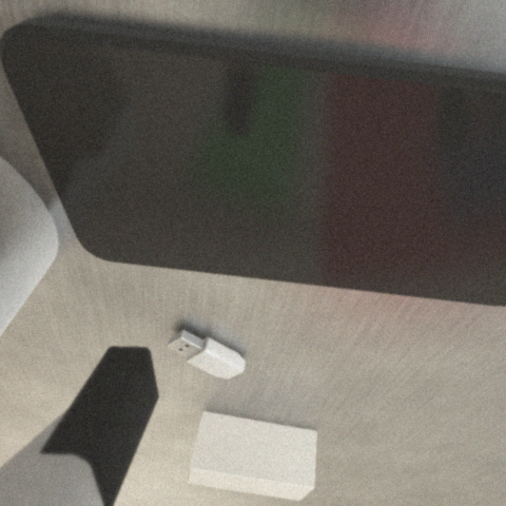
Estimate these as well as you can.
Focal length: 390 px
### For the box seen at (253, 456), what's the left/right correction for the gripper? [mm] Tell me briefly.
36 millimetres left.

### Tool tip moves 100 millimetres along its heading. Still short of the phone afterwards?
no

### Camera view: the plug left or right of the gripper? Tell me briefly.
Left, judging by the image.

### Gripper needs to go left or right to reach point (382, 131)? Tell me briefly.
Right, judging by the image.

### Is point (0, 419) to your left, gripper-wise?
yes

